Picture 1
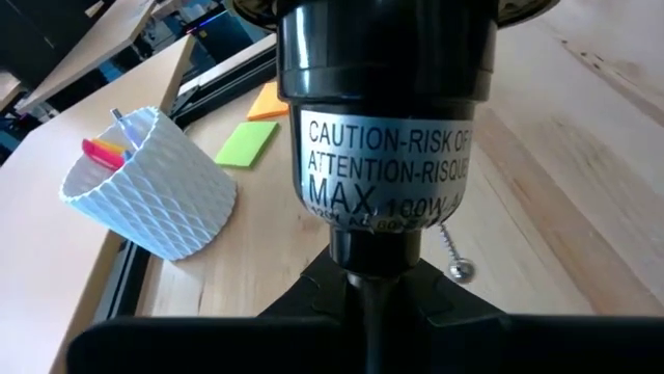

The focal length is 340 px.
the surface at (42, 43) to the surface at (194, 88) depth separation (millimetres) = 1471
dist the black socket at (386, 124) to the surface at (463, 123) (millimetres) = 17
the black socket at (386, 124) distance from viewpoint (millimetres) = 62
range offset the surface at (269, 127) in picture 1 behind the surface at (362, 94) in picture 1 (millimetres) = 383
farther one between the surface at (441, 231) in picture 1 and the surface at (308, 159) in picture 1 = surface at (441, 231) in picture 1
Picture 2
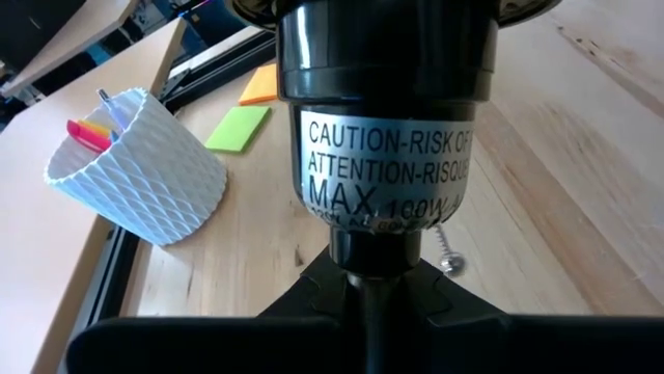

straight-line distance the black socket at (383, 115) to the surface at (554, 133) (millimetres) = 252
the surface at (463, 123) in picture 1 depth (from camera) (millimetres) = 67
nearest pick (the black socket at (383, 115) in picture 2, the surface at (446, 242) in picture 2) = black socket at (383, 115) in picture 2
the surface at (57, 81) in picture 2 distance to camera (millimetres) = 1924
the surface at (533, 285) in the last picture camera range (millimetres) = 200
